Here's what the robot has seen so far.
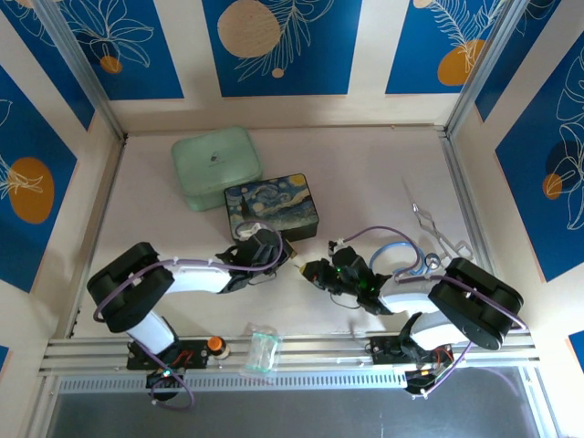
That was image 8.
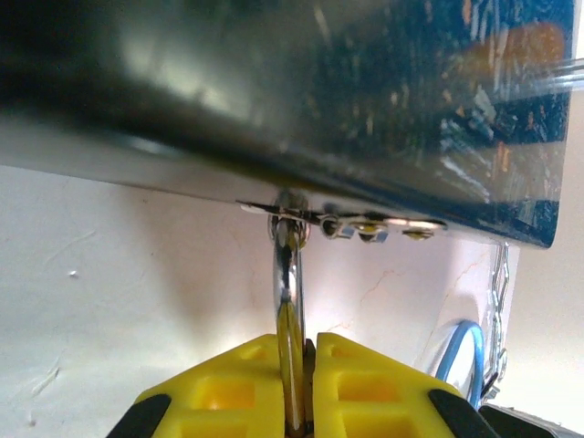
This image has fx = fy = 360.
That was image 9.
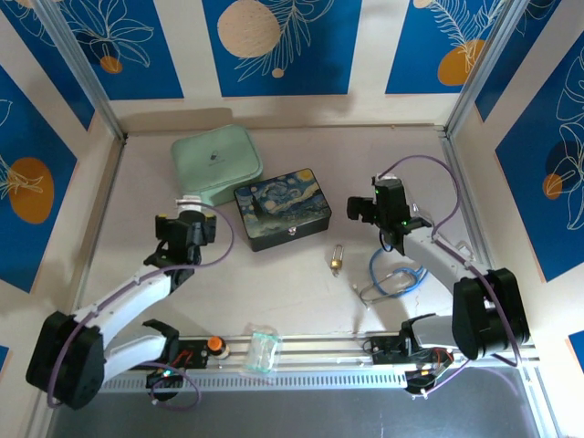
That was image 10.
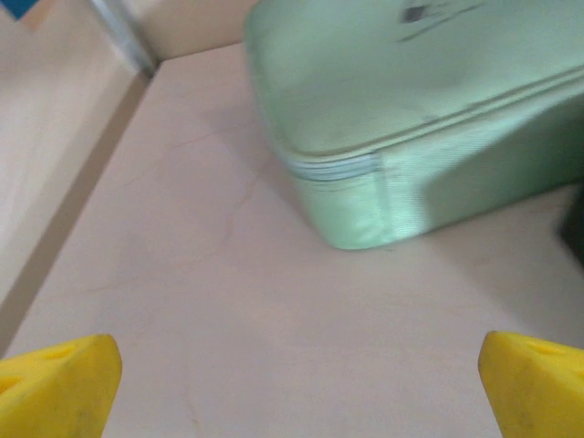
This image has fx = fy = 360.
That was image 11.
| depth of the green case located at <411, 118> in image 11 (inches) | 7.3 |
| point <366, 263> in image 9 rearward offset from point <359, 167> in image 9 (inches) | 5.7 |
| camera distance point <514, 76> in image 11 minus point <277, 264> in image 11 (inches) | -3.5 |
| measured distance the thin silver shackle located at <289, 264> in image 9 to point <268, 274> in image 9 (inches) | 2.8 |
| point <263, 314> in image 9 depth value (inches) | 5.7 |
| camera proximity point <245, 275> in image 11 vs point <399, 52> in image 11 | point <399, 52> in image 11 |
